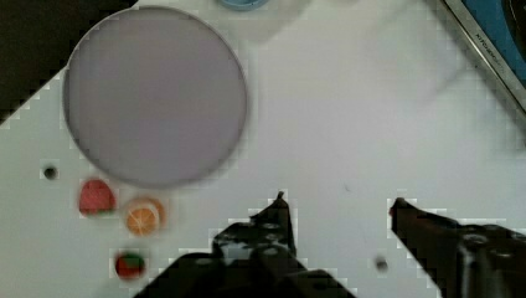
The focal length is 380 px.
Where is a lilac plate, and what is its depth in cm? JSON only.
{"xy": [155, 93], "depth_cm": 50.2}
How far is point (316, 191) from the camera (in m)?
0.532
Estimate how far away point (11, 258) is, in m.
0.540
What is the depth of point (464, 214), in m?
0.523
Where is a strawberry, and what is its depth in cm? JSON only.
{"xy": [97, 196], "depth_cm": 53.0}
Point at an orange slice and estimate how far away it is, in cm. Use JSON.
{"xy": [144, 216], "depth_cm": 52.0}
